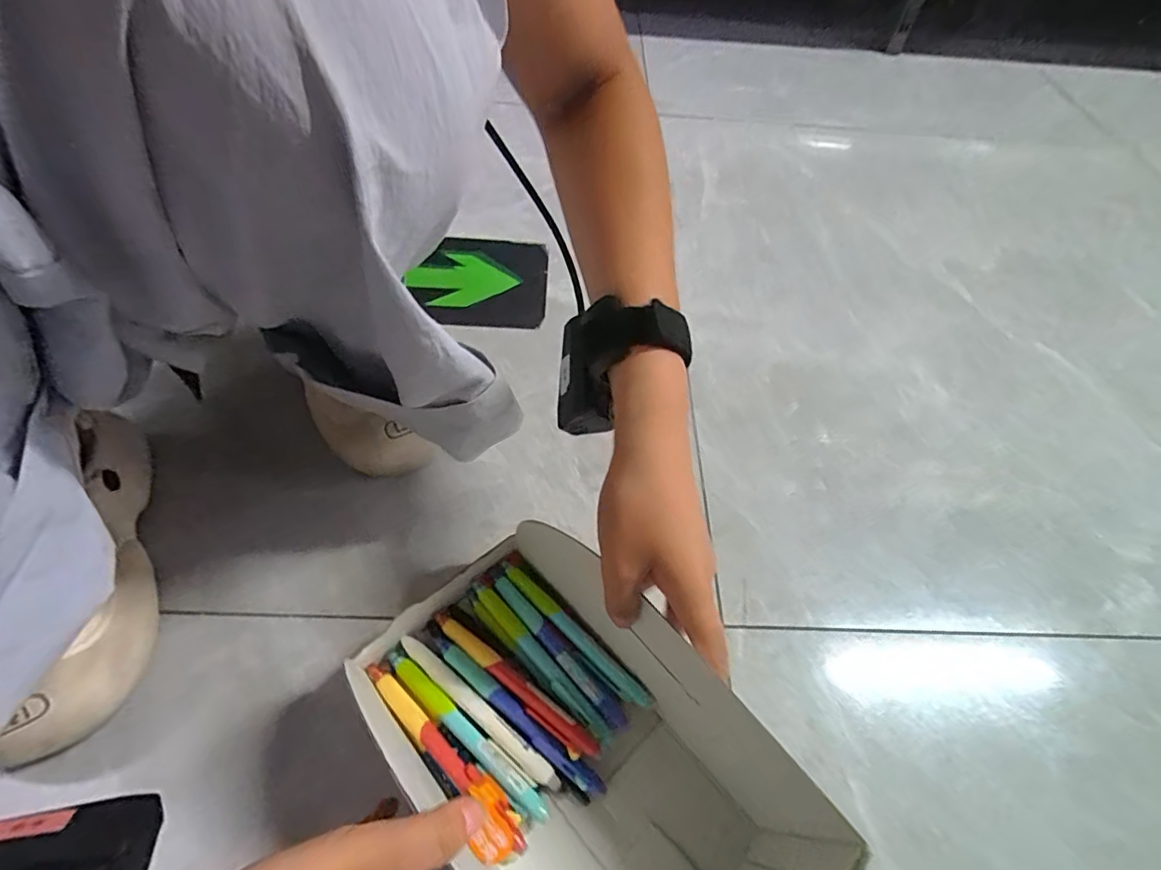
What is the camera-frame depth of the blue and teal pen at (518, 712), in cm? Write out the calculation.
Edges: (429, 636), (602, 794)
Real size across the line of sight ≈ 15.1 cm
Size in the image = √((602 − 429)² + (794 − 636)²) = 234 px
Focal length ≈ 530 px
Depth = focal length × real size ÷ size in the image = 530 × 15.1 ÷ 234 = 34.2 cm
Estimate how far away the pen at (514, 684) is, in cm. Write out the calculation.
Edges: (436, 617), (597, 755)
Real size across the line of sight ≈ 13.9 cm
Size in the image = √((597 − 436)² + (755 − 617)²) = 212 px
Depth = focal length × real size ÷ size in the image = 530 × 13.9 ÷ 212 = 34.8 cm
